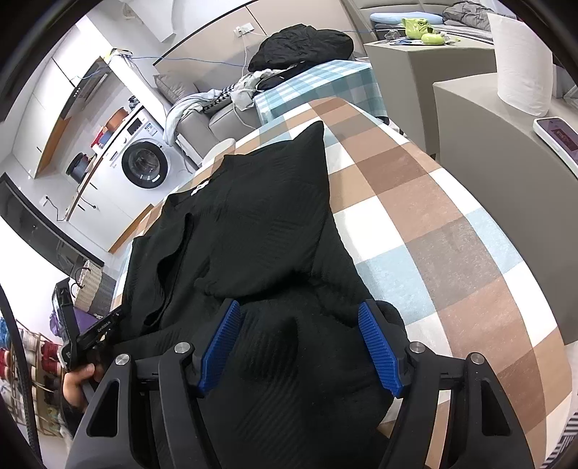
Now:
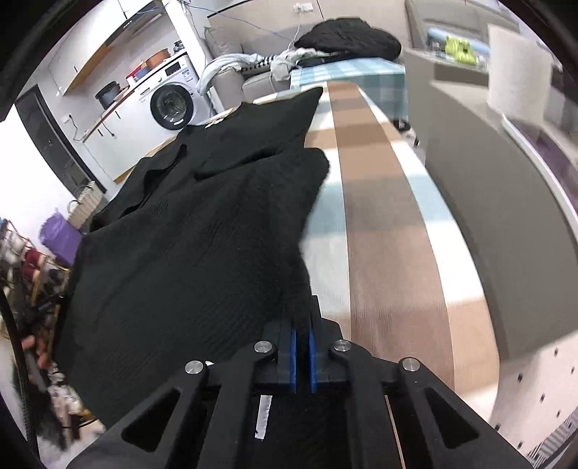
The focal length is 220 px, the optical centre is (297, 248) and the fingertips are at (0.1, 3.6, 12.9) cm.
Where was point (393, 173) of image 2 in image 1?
[451, 216]
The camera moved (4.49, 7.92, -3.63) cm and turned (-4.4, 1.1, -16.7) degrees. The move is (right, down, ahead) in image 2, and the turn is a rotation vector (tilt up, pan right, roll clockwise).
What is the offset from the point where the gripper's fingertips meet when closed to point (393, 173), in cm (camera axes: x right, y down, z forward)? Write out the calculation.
Match in image 1: (451, 216)
Lens distortion: too large to triangulate
Depth ~ 20.4 cm
Right of the camera ~ 10.1 cm
Down from the camera ~ -7.8 cm
Offset = (right, down, depth) - fingertips = (10.1, -7.8, 20.4) - (0.1, 3.6, 12.9) = (10.0, -11.4, 7.5) cm
Would the fingertips close on that exact spot? no
